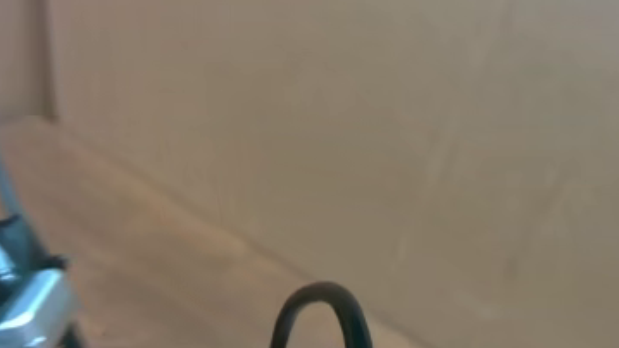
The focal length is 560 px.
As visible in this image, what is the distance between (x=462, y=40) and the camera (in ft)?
1.935

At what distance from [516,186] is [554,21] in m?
0.187

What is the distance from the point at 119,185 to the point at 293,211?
12.85 inches

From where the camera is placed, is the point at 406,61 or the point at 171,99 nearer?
the point at 406,61

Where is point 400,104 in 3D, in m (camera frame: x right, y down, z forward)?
(0.110, -0.083, 0.664)

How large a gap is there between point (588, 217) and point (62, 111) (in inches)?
35.27

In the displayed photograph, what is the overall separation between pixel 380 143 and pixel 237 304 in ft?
1.017

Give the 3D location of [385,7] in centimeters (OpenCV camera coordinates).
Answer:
(8.6, -18.5, 62.7)

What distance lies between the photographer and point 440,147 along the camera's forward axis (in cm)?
65.5

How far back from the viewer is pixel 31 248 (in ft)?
0.998

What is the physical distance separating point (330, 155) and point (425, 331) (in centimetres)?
28.8

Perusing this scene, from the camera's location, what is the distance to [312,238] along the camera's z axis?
0.836 metres

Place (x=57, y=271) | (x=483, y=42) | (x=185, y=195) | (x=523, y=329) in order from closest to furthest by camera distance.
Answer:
(x=57, y=271) → (x=483, y=42) → (x=523, y=329) → (x=185, y=195)

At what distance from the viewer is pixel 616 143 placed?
538 mm

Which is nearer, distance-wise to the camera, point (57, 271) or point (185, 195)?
point (57, 271)

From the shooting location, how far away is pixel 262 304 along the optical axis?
2.652ft

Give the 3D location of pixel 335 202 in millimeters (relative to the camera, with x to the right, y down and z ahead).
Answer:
(38, 40, 784)

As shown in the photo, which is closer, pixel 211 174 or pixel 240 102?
pixel 240 102

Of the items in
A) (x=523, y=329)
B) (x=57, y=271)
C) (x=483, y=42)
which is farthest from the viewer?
(x=523, y=329)

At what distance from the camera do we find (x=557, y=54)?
53.9cm

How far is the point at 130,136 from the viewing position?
0.980 metres

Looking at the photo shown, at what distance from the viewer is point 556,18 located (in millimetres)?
527

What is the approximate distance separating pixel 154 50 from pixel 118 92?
0.416 ft
